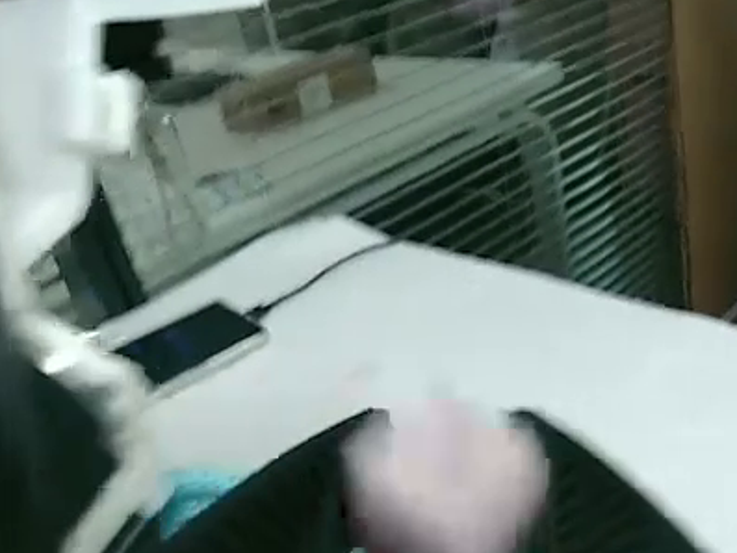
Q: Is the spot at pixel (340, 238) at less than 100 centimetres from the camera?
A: yes
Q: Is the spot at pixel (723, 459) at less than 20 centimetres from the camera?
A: no
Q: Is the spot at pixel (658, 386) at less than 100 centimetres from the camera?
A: yes
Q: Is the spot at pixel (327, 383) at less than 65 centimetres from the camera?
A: yes
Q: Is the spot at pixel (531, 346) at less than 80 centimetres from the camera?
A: yes
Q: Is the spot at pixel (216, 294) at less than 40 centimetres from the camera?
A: no
